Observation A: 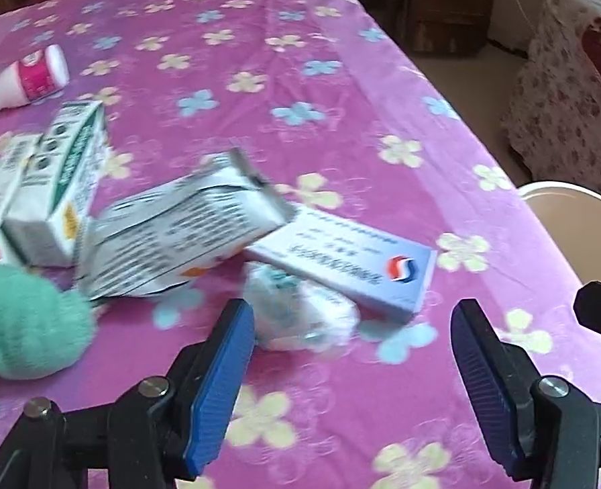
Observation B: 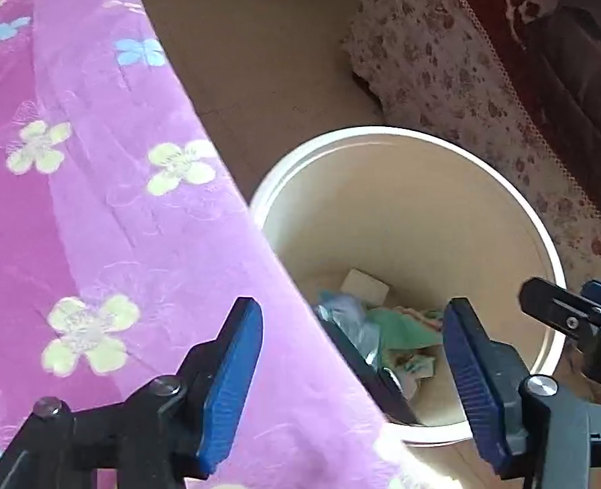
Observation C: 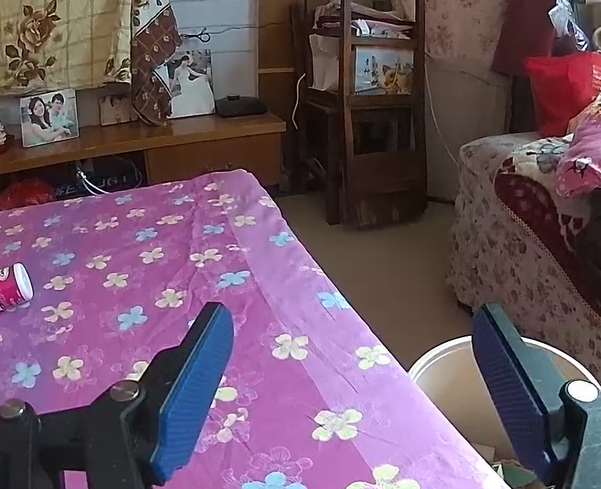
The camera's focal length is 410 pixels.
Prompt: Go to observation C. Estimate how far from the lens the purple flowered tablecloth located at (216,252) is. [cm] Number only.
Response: 58.1

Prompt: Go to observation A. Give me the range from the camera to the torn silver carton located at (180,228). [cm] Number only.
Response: 21.1

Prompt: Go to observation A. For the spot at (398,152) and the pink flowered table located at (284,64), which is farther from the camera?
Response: pink flowered table located at (284,64)

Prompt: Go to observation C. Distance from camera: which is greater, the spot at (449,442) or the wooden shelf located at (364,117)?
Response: wooden shelf located at (364,117)

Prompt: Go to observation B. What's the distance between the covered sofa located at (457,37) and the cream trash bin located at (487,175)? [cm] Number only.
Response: 36.7

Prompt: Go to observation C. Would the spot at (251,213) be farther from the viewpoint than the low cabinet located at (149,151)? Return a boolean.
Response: False

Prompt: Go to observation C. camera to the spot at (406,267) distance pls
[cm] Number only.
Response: 135.5

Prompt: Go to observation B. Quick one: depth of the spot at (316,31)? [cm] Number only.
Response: 103.1

